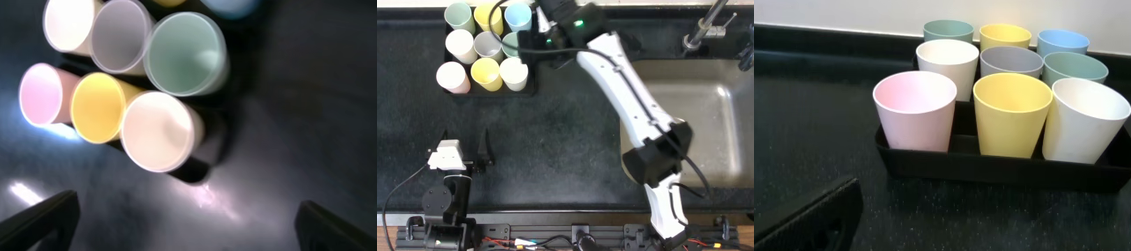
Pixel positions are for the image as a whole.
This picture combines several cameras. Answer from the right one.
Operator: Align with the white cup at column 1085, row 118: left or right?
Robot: Measured against the claw, the white cup at column 1085, row 118 lies right.
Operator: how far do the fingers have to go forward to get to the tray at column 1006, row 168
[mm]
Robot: Measured along the approach axis, the fingertips are short of the tray at column 1006, row 168 by 154 mm.
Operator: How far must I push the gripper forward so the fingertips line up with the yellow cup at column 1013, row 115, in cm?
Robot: The axial distance from the jaws to the yellow cup at column 1013, row 115 is 15.5 cm.
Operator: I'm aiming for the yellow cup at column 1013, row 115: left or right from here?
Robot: Relative to the end effector, the yellow cup at column 1013, row 115 falls on the right.
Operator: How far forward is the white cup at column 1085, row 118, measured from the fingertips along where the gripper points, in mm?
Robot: The along-axis distance from the fingertips to the white cup at column 1085, row 118 works out to 156 mm.
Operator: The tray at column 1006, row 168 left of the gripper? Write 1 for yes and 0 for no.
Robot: 0
